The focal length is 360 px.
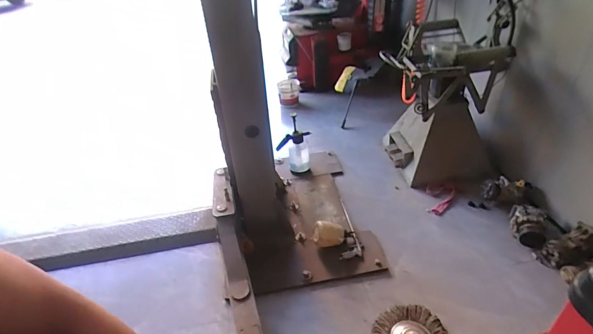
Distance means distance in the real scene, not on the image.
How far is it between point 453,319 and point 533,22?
1.448 m

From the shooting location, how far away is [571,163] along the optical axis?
5.477 ft

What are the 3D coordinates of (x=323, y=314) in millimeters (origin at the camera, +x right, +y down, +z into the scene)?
(105, 575, 1392)

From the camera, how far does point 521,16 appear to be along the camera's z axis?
175.0 centimetres

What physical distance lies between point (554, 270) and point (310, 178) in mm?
1213

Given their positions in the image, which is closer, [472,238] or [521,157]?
[472,238]

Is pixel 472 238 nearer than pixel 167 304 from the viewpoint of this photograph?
No

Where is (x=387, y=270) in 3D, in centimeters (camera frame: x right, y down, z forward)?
(38.8, 44.3, 153.1)

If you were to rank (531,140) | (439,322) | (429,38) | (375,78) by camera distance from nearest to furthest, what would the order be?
(439,322) → (531,140) → (429,38) → (375,78)

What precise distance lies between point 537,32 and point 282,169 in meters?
1.480

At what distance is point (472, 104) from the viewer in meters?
2.007

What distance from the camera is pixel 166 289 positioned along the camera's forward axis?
154.1 cm

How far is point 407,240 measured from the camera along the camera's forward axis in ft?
5.456

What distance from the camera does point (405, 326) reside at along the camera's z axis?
4.331 feet

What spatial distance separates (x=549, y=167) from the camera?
1762 millimetres

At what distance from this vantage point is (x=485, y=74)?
1824 millimetres

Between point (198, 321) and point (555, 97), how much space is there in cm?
192.0

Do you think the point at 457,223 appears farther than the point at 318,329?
Yes

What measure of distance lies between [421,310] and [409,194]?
67.2 cm

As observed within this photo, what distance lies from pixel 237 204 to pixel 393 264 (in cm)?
76.7

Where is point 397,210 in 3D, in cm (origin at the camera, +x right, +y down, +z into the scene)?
(50.7, 22.0, 180.2)

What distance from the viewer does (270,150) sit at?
1533 mm

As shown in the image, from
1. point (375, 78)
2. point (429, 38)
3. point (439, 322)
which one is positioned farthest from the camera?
point (375, 78)
